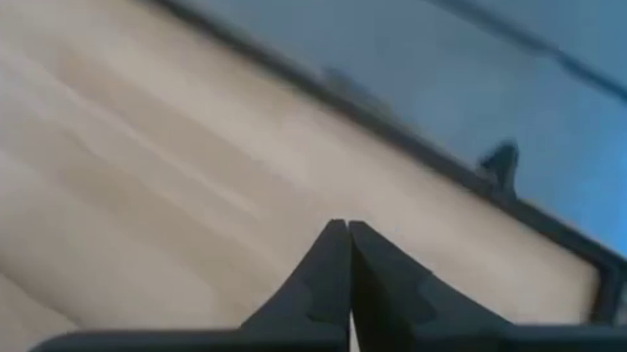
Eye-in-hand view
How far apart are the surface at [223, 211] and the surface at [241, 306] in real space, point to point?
10.1 cm
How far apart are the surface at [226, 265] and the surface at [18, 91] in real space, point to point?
31.3 cm
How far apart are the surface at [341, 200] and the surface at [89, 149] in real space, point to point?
28.6 cm
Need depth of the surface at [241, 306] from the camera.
41.6 cm
